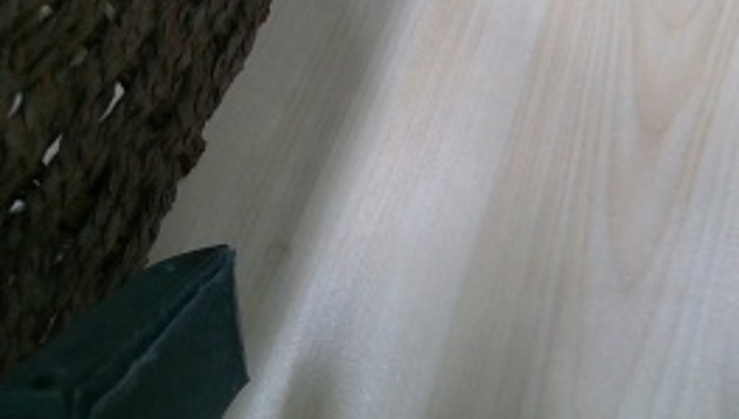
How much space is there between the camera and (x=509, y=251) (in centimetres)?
14.1

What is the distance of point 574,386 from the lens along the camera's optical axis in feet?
0.42

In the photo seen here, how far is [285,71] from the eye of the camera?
0.16 meters

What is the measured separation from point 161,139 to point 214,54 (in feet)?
0.08

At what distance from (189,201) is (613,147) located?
0.10m

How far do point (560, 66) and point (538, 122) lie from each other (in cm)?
1.9

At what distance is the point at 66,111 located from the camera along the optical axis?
10.6cm

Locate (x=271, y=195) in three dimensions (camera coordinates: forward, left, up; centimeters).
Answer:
(14.6, 2.2, 0.3)

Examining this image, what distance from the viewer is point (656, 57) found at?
16.2 centimetres

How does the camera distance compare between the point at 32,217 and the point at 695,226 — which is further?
the point at 695,226

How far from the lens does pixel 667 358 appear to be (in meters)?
0.13

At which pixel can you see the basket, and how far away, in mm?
(32, 105), 98 mm

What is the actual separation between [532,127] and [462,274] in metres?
0.04

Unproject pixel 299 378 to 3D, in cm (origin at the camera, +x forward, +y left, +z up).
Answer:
(13.1, 1.4, -3.6)

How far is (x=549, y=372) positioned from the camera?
0.427 ft

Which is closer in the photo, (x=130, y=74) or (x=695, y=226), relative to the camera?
(x=130, y=74)

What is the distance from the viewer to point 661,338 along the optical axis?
0.13m

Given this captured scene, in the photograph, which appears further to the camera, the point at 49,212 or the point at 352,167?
the point at 352,167
